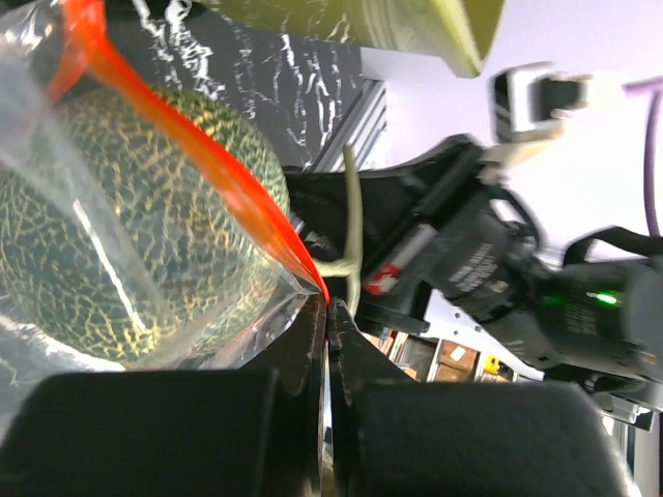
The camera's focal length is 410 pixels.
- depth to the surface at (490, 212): 221 millimetres
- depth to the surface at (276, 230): 138 millimetres
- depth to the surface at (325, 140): 463 millimetres
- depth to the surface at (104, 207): 138 millimetres
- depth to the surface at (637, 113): 481 millimetres
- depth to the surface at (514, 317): 233 millimetres
